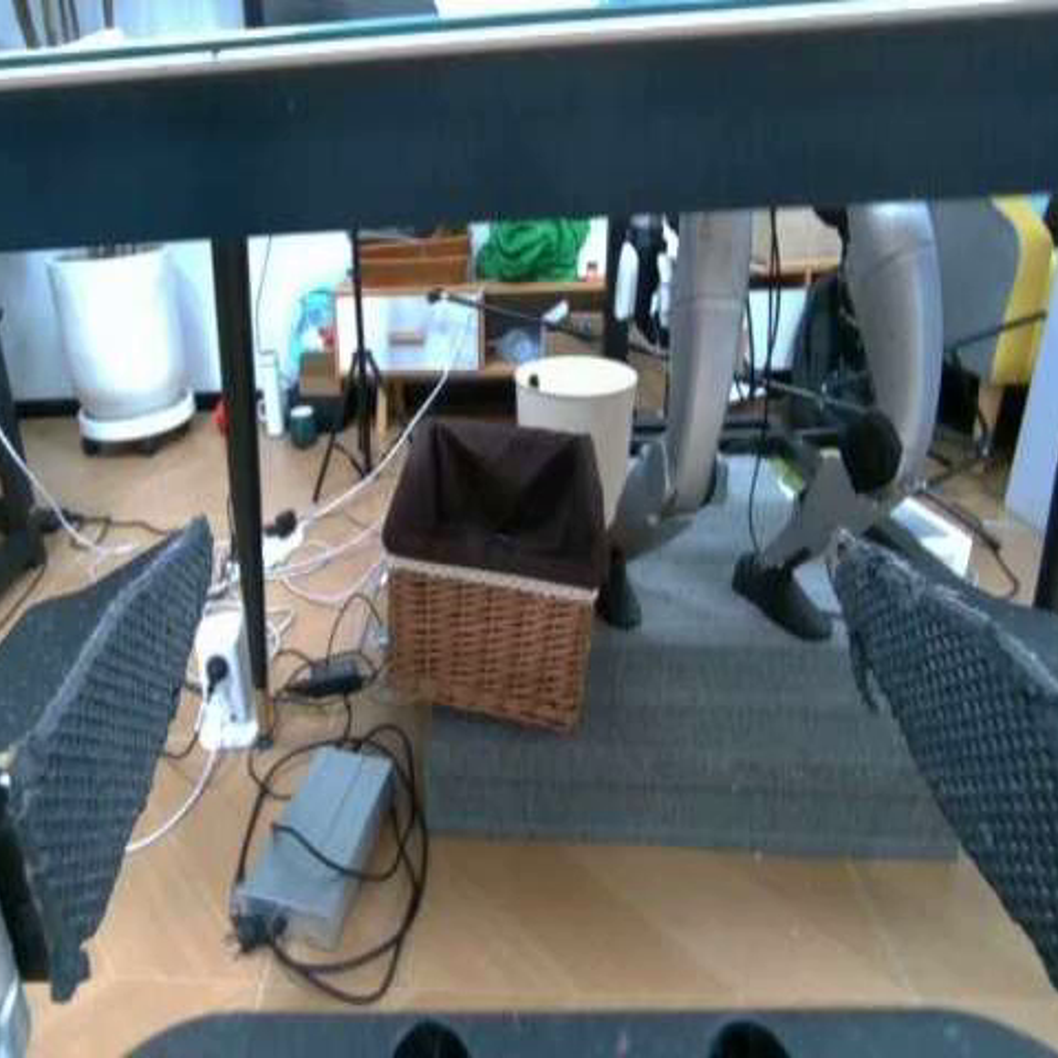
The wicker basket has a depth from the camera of 1.04 m.
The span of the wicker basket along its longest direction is 0.28 m.
